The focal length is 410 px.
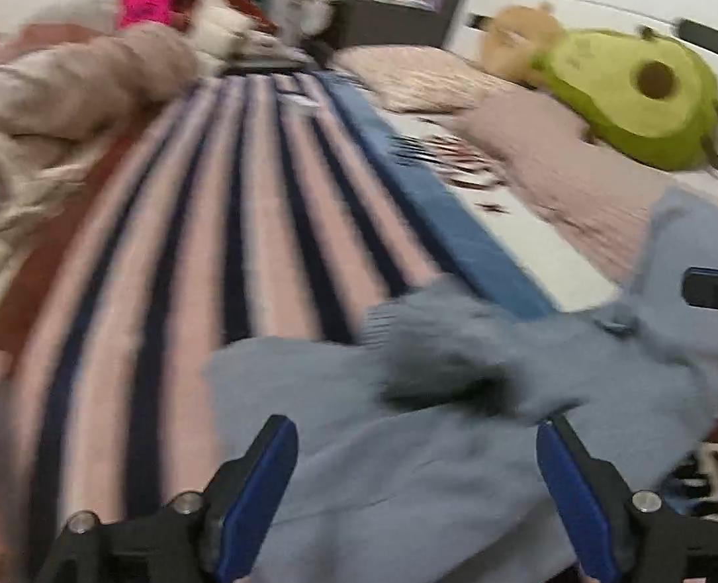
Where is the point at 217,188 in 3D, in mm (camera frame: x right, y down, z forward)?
(-185, -132, 490)

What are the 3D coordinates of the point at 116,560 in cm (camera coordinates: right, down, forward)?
(-5.2, 5.2, 5.8)

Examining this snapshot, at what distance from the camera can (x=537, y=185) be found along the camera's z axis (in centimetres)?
51.4

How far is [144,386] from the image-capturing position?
9.62 inches

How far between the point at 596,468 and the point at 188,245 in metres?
0.392

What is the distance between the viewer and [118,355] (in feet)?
0.862

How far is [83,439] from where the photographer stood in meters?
0.204

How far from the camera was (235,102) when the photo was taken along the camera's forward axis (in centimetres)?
83.4

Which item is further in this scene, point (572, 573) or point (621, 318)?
point (621, 318)

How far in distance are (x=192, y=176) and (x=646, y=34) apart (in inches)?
32.00

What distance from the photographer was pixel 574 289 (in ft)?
1.249

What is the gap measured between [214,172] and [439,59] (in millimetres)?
927

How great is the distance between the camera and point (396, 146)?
0.656m

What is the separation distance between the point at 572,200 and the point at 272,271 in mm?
380

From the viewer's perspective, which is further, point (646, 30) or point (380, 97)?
point (380, 97)

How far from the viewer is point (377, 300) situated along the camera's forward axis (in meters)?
0.340

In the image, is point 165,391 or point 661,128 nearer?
point 165,391

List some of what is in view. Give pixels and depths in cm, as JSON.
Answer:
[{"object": "striped bed cover", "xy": [210, 212], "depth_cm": 43.7}, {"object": "green avocado plush", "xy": [640, 93], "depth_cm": 51.1}]
